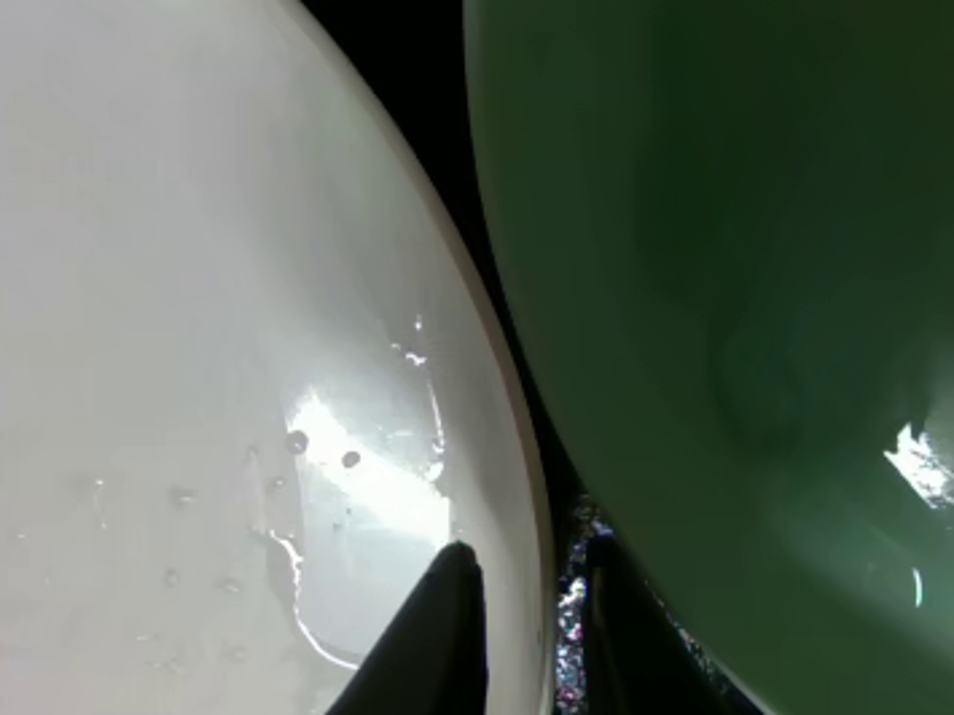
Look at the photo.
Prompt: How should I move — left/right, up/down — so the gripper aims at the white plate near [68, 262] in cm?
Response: left 5.5, then up 3.0

